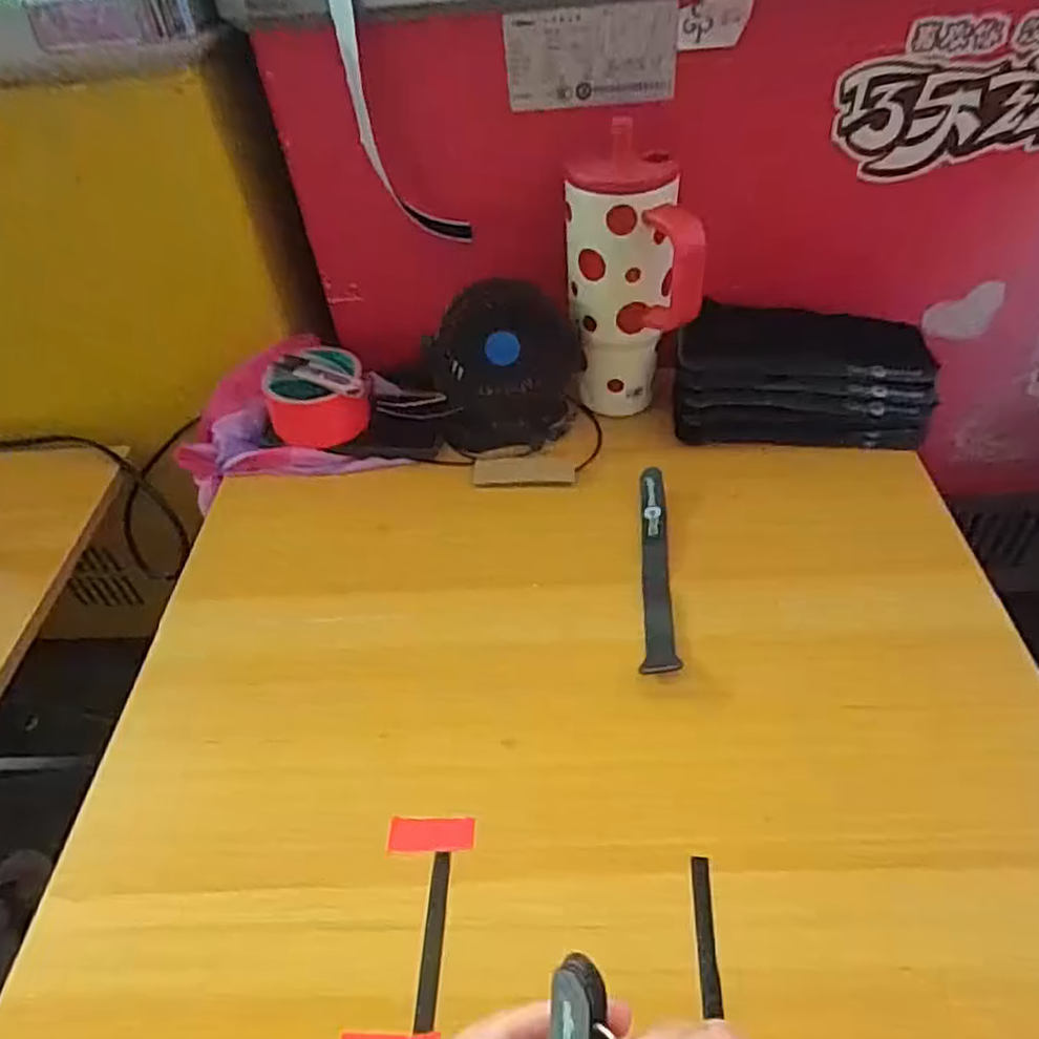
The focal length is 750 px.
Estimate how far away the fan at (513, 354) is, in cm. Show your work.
Opposite edges: (502, 277), (502, 449)
True span: about 14.6 cm
Apparent span = 449 - 277 = 172 px
Depth = focal length * true span / apparent span = 750 * 14.6 / 172 = 63.7 cm
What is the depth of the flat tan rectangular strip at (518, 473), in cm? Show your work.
Opposite edges: (472, 472), (576, 470)
True span: about 8.9 cm
Apparent span = sqrt((576 - 472)^2 + (472 - 470)^2) = 104 px
Depth = focal length * true span / apparent span = 750 * 8.9 / 104 = 64.2 cm
